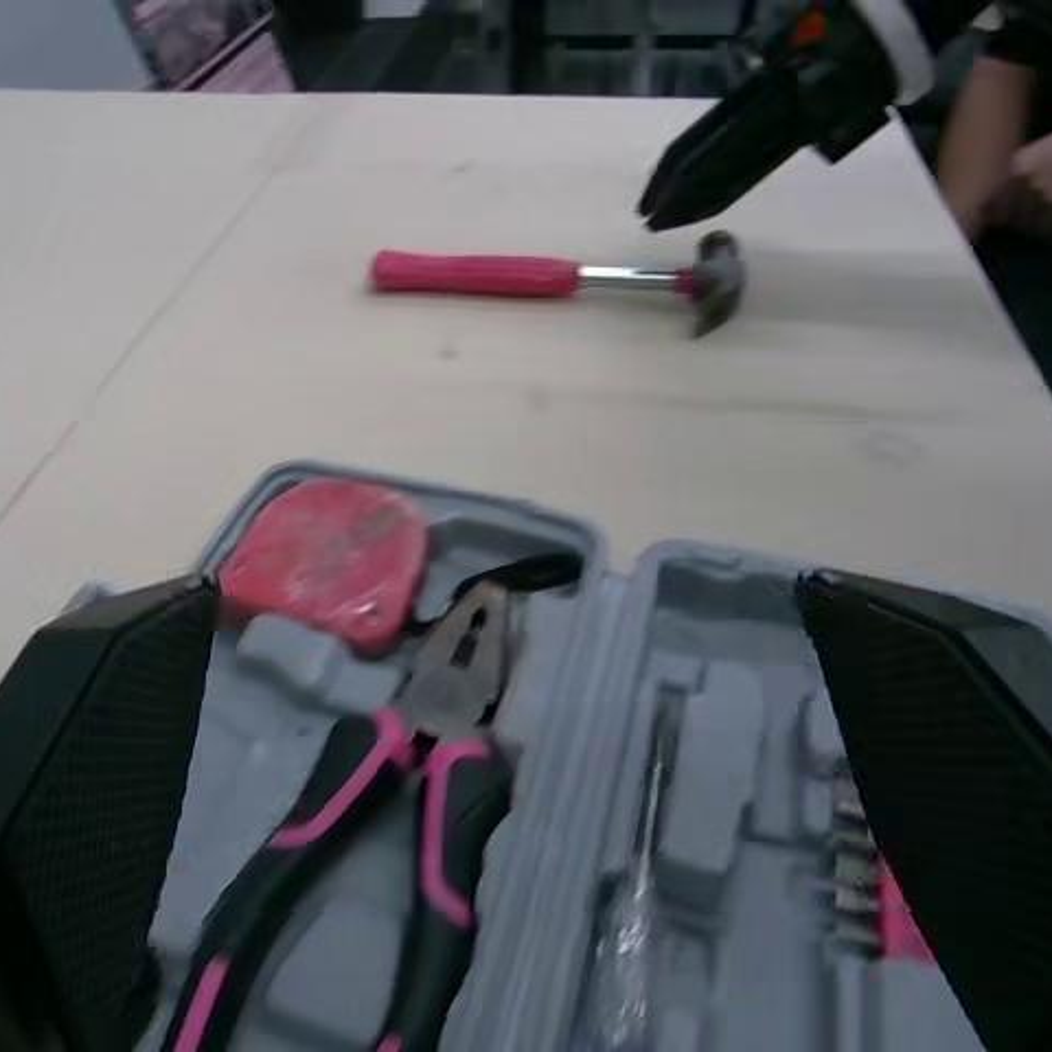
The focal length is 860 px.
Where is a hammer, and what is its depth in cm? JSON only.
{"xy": [713, 283], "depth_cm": 38.4}
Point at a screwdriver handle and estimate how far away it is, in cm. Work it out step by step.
Location: (399, 272)
Edges: (371, 270), (577, 279)
Size in pixels = √((577 - 371)² + (279 - 270)²) = 206 px
Real size ≈ 10.4 cm
Distance = focal length · real size / size in pixels = 860 · 10.4 / 206 = 43.4 cm
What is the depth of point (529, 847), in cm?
19.8
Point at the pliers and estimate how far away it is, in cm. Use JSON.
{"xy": [430, 733], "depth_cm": 22.7}
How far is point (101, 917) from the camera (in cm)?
6.7
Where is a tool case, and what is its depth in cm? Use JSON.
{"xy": [99, 844], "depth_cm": 6.7}
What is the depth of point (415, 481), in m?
0.296
